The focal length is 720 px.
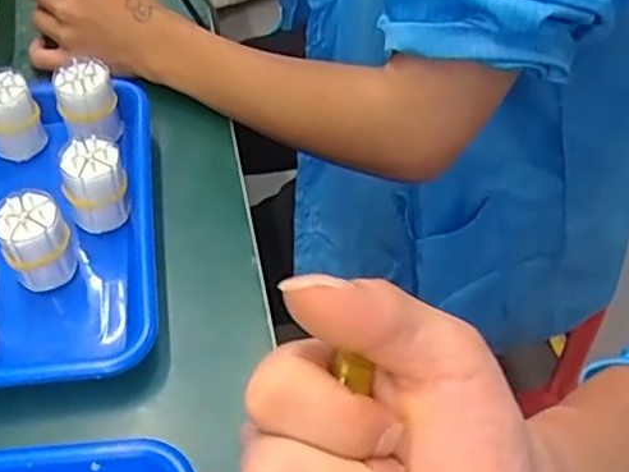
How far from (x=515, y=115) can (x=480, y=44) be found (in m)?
0.17

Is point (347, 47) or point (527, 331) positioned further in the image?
point (527, 331)

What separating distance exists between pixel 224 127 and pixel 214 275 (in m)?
0.13

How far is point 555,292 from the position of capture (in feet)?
2.69

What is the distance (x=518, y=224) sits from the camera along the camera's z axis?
0.69 meters

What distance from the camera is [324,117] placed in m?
0.51

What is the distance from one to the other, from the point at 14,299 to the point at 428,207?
37.1 centimetres

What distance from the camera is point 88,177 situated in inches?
17.35

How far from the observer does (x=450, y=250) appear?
0.69 m

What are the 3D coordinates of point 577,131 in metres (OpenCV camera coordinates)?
(0.220, -0.088, 0.627)

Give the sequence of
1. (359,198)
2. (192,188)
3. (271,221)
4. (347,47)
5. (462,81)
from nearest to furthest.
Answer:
1. (462,81)
2. (192,188)
3. (347,47)
4. (359,198)
5. (271,221)

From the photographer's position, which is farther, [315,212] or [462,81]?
[315,212]

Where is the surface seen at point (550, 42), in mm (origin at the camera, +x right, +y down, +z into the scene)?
(138, -114, 437)

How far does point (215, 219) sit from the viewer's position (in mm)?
507

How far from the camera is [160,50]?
549 millimetres

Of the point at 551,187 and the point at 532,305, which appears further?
the point at 532,305

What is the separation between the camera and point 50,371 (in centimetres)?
40.0

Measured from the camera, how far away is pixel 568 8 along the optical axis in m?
0.42

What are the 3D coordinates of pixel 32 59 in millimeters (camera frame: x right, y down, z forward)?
(-232, -145, 576)

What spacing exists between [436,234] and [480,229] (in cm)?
4.9

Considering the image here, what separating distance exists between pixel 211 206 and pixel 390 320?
330mm

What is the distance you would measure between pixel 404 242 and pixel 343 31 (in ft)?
0.70

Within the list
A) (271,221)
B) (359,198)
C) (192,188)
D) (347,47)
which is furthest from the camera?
(271,221)
